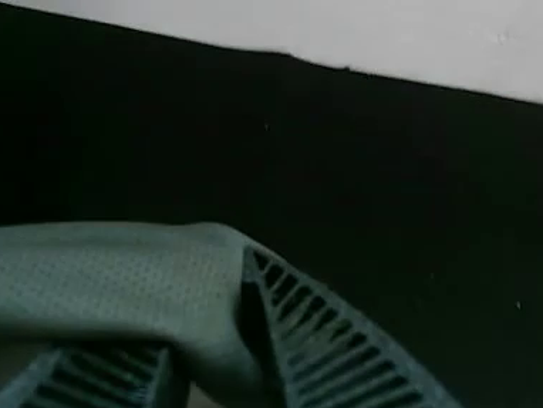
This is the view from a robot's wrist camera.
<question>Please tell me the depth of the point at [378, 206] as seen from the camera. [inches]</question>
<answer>It's 14.5 in away.</answer>
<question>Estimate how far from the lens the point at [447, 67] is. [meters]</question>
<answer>About 0.397 m.</answer>
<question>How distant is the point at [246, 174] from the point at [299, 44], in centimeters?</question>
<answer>It's about 8.8 cm.</answer>
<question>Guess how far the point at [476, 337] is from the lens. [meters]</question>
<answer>That's 0.352 m.</answer>
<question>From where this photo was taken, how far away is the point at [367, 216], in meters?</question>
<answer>0.364 m, roughly.</answer>
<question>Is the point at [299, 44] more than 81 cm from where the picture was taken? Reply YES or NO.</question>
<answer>NO</answer>
